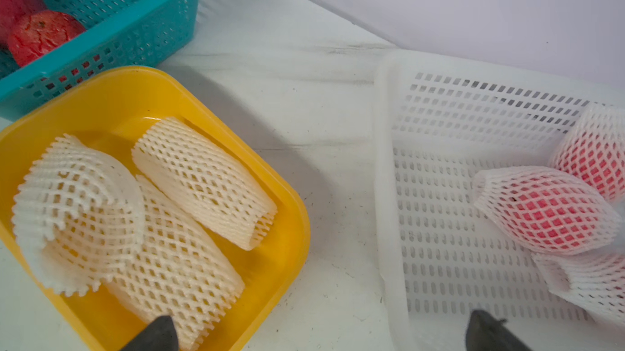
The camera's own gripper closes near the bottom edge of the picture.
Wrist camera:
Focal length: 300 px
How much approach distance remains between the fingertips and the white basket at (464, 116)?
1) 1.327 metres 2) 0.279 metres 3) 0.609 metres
2
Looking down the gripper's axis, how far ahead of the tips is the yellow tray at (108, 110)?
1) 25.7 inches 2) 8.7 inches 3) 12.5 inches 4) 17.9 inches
2
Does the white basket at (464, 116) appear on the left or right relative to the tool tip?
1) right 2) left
1
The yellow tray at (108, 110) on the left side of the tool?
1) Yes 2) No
1
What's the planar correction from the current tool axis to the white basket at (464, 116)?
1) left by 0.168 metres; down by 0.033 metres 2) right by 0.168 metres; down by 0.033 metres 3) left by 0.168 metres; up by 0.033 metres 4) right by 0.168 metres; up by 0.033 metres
2
